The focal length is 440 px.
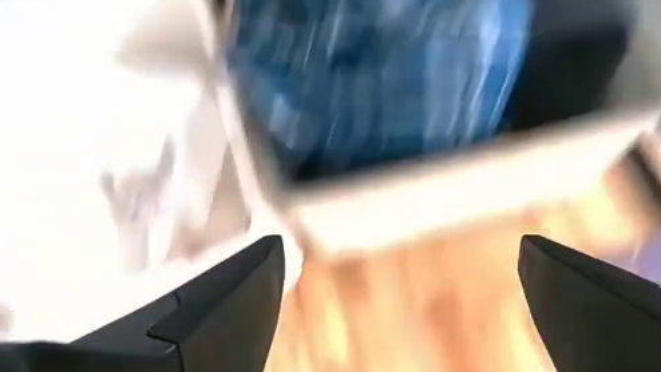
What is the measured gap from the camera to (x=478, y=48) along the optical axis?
0.859ft

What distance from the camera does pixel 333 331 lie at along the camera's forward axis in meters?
0.462

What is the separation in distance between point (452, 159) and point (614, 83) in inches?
5.77

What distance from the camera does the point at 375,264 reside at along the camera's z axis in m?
0.479

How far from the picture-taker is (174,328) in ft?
0.205

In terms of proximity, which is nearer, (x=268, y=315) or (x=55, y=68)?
(x=268, y=315)

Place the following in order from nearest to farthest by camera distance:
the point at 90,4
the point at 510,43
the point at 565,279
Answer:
the point at 565,279 → the point at 510,43 → the point at 90,4

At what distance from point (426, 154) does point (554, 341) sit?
20.5cm

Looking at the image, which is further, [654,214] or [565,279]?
[654,214]

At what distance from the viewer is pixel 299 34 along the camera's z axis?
0.314 m

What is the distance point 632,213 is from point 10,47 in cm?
66.6

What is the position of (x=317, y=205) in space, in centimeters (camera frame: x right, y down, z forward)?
(-0.8, 1.4, 30.8)

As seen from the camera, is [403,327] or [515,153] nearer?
[515,153]

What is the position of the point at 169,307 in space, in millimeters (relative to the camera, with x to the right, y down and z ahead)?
(-25, 19, 70)

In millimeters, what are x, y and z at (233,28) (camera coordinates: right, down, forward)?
(-76, -124, 345)

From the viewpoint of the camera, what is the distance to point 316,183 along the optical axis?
0.305 metres

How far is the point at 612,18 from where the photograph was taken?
11.81 inches

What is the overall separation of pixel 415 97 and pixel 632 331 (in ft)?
0.706

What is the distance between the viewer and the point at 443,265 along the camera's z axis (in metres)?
0.466

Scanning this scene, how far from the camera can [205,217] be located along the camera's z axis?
409 millimetres

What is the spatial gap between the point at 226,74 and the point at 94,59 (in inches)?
8.76

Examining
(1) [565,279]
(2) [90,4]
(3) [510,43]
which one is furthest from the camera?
(2) [90,4]

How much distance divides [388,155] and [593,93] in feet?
0.568
